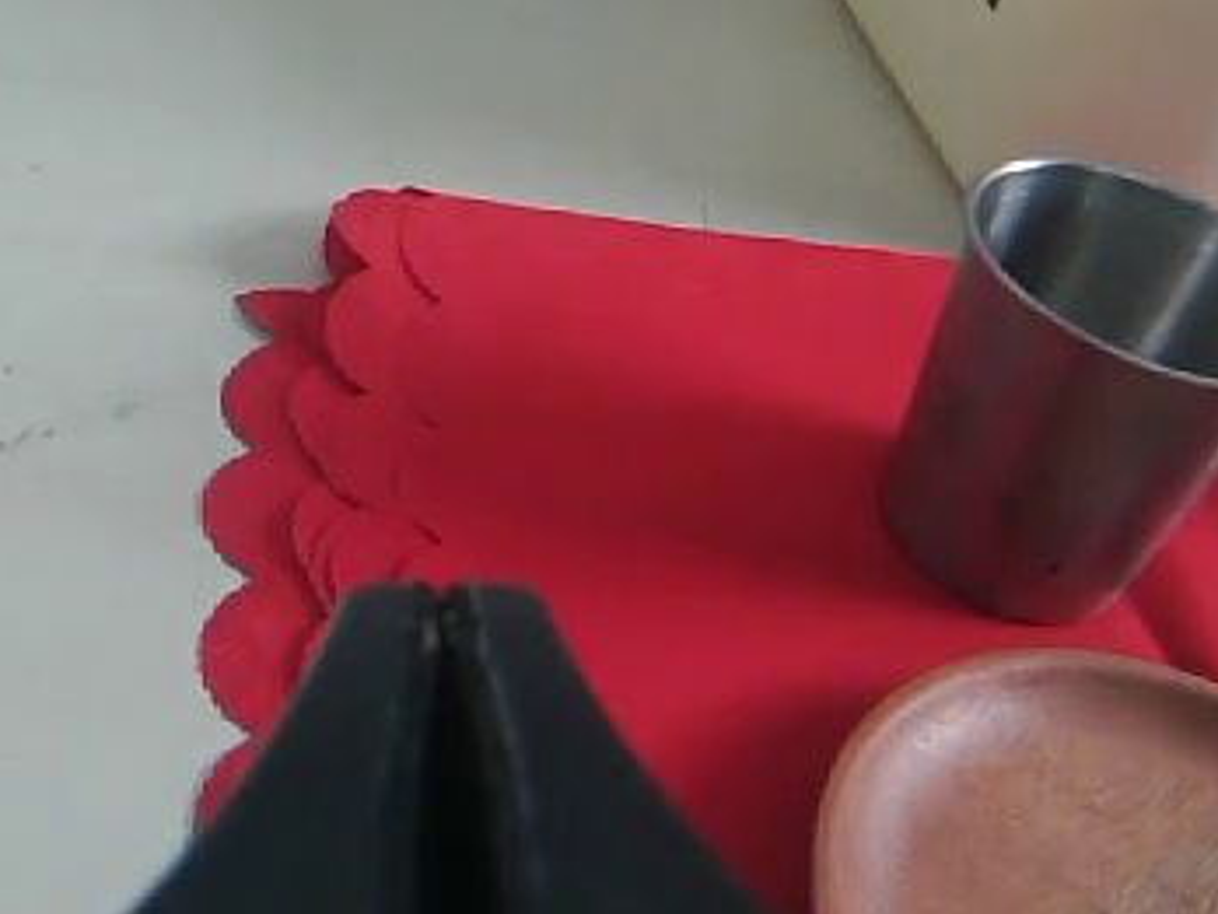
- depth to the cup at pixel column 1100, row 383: 33.0 centimetres
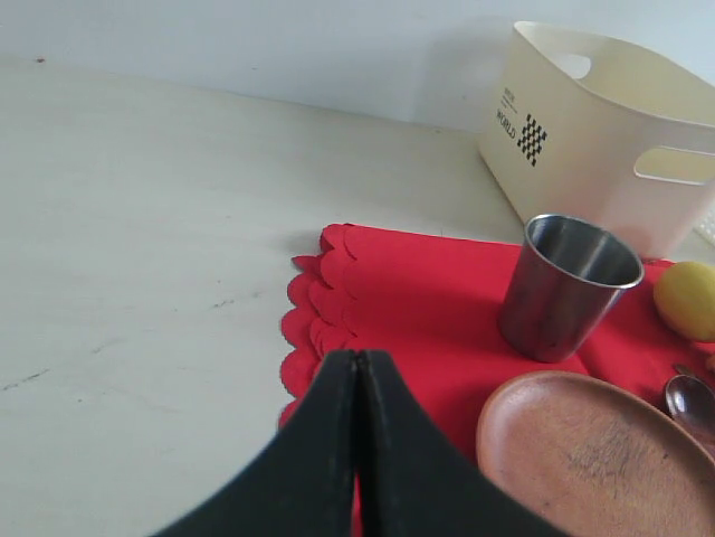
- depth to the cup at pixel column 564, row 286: 33.0 centimetres
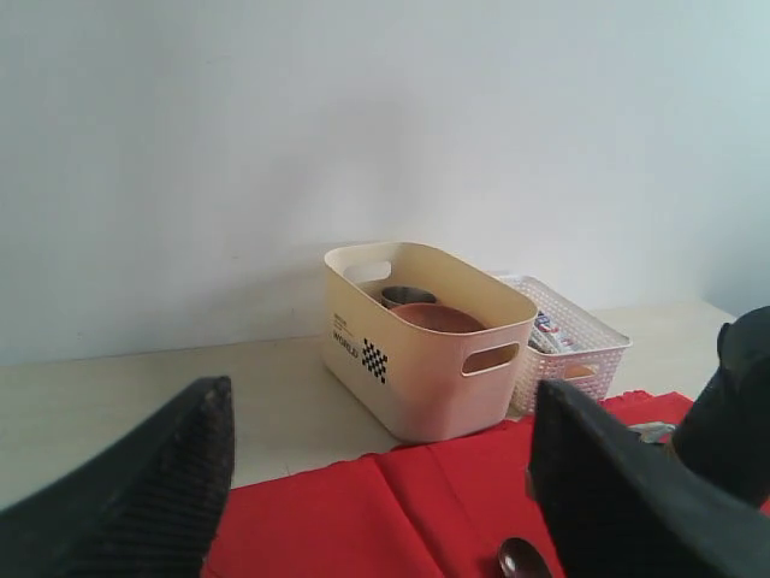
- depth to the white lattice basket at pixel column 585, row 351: 67.2 centimetres
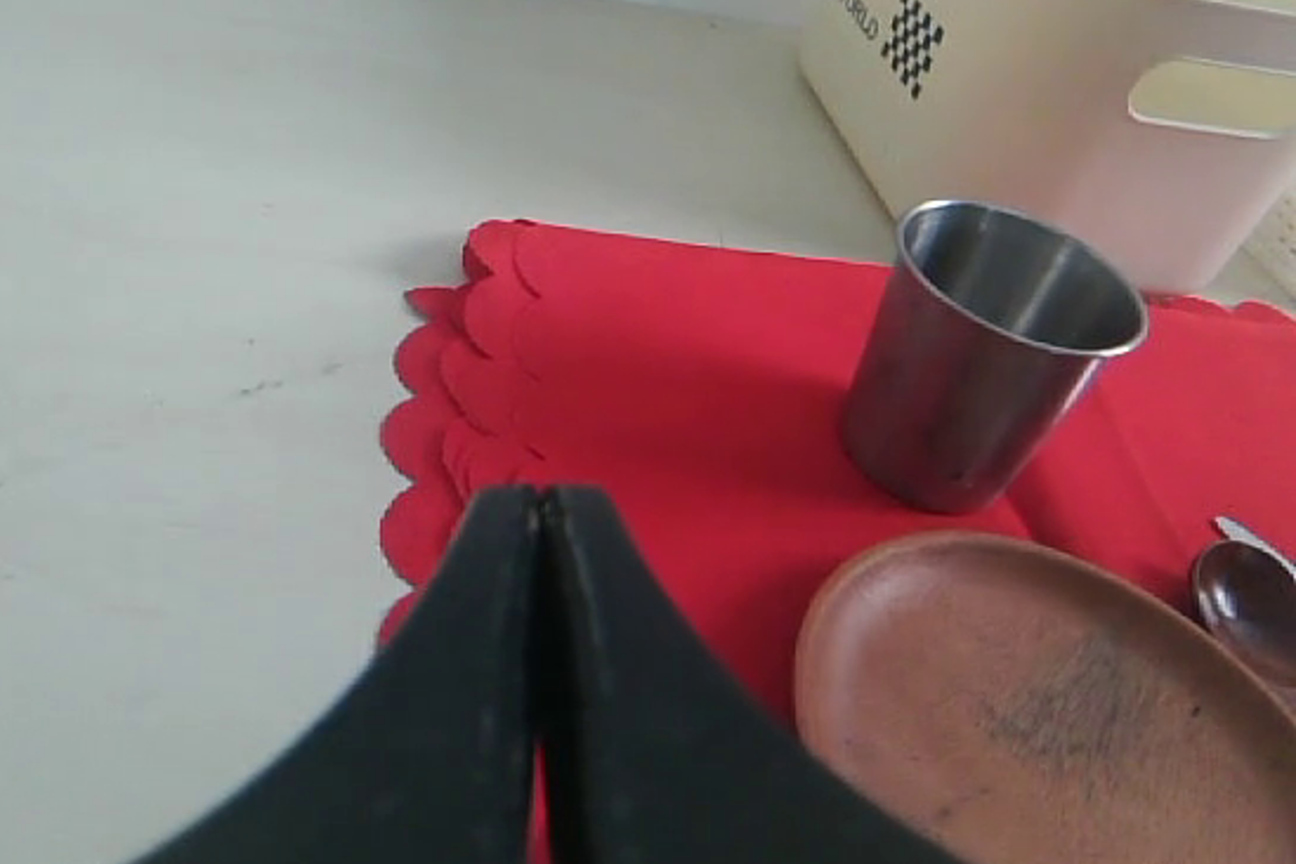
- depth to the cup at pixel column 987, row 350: 32.9 centimetres
